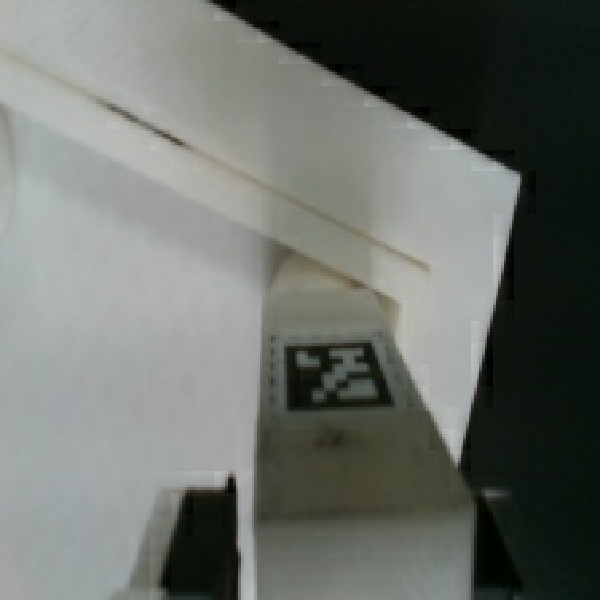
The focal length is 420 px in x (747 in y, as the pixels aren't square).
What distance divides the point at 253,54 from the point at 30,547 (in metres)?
0.130

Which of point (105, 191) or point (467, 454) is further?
point (467, 454)

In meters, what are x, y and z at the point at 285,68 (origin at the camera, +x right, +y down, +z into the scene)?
(-0.005, -0.033, 0.108)

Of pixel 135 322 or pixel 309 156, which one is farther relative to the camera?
pixel 135 322

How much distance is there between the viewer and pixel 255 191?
11.4cm

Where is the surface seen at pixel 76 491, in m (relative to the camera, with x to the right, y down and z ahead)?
(-0.081, 0.039, 0.152)

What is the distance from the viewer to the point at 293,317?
101 mm

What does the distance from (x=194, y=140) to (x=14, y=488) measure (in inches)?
4.08

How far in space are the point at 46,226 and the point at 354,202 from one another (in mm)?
98

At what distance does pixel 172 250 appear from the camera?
140mm

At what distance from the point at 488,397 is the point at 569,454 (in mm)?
37

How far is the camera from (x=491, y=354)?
0.511 feet

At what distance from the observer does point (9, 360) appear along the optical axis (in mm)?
142

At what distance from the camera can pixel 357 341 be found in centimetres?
9.2

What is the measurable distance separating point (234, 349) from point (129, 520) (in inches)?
2.10

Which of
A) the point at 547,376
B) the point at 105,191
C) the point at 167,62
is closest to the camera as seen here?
the point at 167,62

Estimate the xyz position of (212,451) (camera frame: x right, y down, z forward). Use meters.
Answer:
(-0.033, 0.032, 0.153)

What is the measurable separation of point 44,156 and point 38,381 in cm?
4.3

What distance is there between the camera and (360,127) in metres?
0.112

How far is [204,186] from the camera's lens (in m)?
0.113

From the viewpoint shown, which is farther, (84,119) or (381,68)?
(381,68)

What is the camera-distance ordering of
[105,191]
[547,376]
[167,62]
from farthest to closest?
[547,376], [105,191], [167,62]

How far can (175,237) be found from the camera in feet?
0.459
